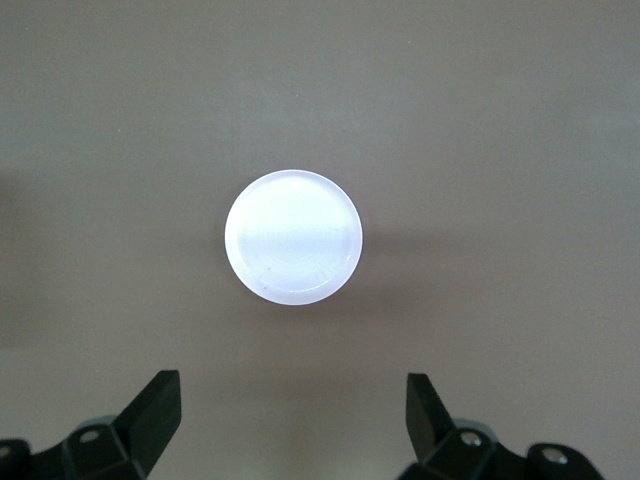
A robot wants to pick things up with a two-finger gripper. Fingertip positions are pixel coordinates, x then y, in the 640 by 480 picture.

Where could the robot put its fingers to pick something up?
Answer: [[247, 303], [266, 259]]

